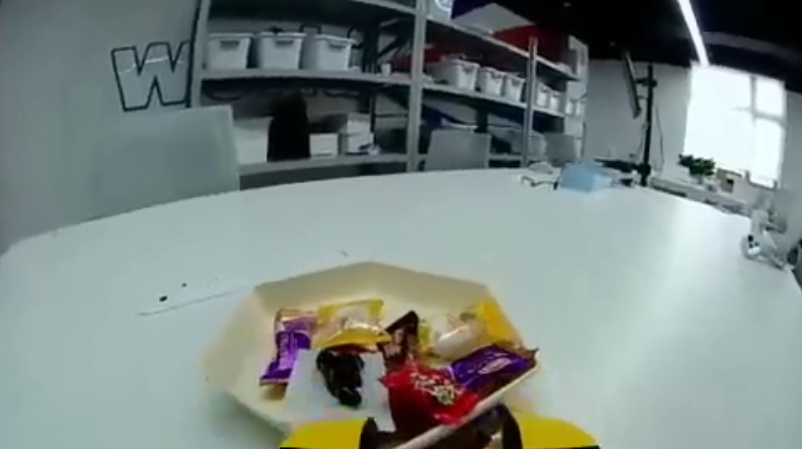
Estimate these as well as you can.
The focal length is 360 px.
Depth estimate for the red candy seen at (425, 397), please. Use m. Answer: roughly 0.148m
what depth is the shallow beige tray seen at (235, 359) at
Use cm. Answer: roughly 19.3cm
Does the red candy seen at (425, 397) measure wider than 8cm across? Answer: no
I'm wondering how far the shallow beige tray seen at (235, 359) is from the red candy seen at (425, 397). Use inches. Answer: roughly 5.1in
